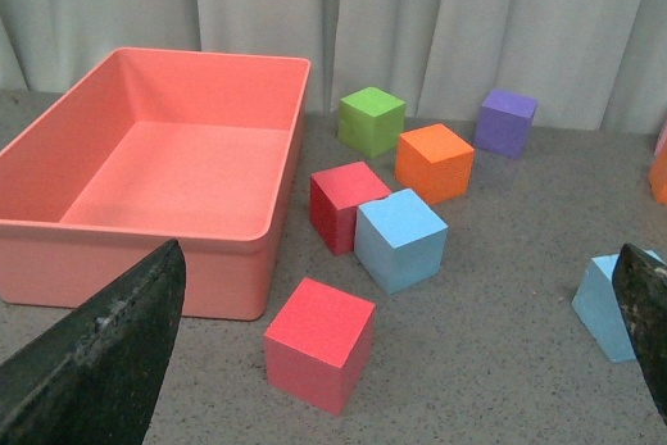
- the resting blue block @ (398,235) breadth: 84 mm
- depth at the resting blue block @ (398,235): 428 mm
